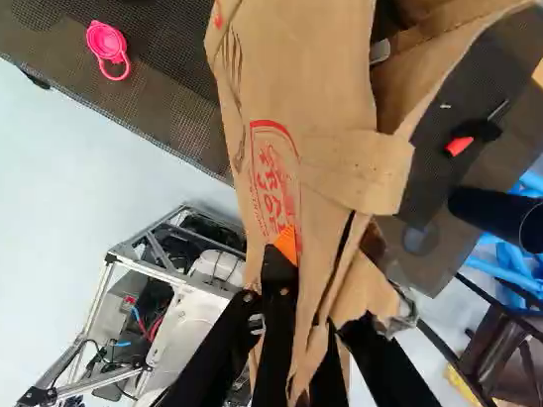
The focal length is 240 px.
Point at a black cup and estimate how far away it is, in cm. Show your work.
Location: (532, 223)
Endpoints: (496, 235), (516, 195)
Apparent span = √((516 − 496)² + (235 − 195)²) = 45 px
Actual span ≈ 7.3 cm
Depth = focal length × actual span / apparent span = 240 × 7.3 / 45 = 38.9 cm
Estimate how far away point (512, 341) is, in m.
0.847
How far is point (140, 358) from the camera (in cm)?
62.6
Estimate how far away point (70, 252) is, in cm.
107.8
